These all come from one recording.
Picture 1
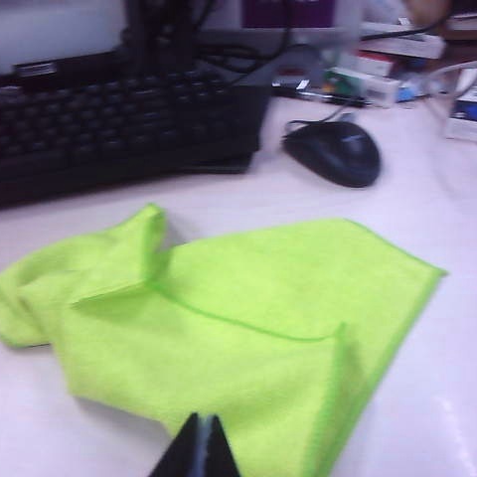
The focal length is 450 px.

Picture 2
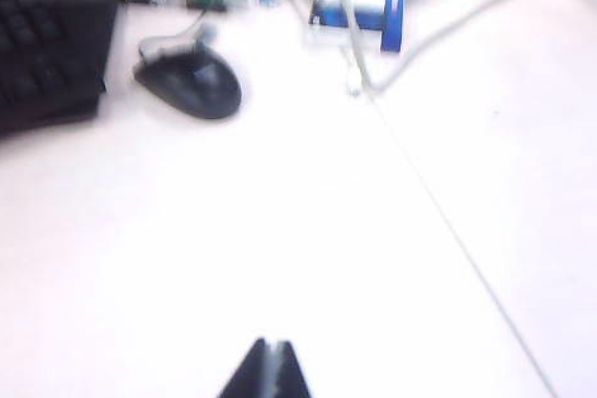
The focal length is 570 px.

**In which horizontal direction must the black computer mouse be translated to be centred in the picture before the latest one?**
left

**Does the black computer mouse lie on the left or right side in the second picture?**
left

